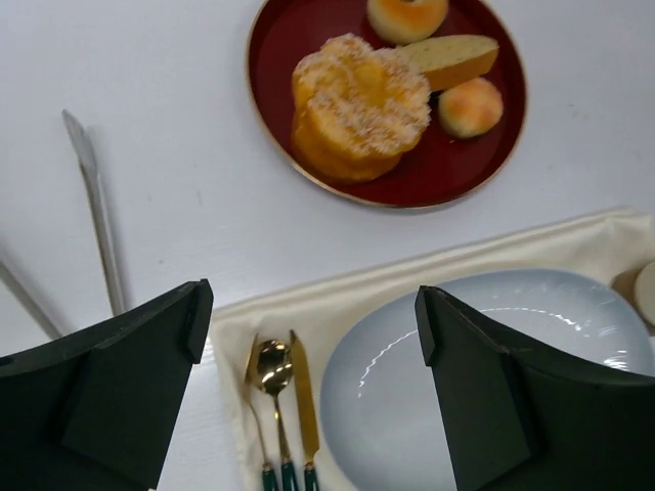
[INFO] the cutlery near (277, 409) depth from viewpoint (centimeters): 34.0
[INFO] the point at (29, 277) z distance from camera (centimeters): 34.3
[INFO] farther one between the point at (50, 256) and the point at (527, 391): point at (50, 256)
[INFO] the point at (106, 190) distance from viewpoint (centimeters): 37.0
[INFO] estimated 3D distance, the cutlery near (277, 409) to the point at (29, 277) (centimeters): 24.3
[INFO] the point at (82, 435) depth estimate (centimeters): 7.9
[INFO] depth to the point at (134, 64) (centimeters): 40.3
